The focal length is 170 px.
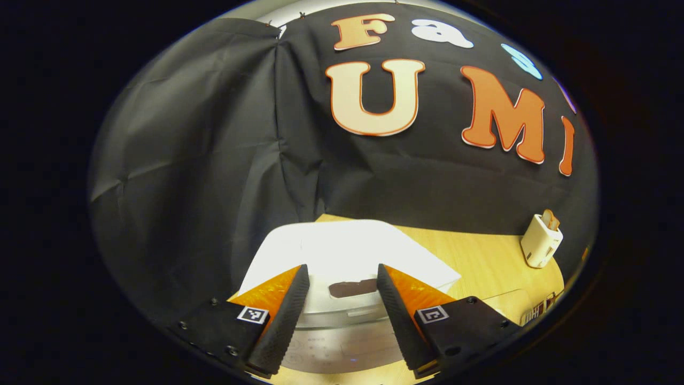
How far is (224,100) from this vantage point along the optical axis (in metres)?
0.360

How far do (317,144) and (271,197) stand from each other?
24.7 cm

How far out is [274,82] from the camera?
18.09 inches

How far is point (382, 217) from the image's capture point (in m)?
0.425

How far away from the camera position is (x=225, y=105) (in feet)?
1.206

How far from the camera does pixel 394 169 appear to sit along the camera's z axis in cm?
36.5

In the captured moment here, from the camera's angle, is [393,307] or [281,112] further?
[281,112]

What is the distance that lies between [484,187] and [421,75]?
0.994 ft

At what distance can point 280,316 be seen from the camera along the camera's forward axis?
0.072 m

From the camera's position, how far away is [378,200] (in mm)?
413

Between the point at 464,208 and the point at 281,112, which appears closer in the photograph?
the point at 464,208

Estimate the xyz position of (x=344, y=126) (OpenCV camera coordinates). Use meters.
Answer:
(0.011, -0.188, 0.387)

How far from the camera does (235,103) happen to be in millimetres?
399

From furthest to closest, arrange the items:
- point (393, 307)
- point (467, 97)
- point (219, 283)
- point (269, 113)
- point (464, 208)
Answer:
point (269, 113) > point (219, 283) > point (464, 208) > point (467, 97) > point (393, 307)

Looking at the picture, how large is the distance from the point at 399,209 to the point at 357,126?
0.245 meters

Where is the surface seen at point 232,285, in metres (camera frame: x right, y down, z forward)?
(-0.372, 0.353, 0.425)

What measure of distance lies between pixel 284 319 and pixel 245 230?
50.4 cm
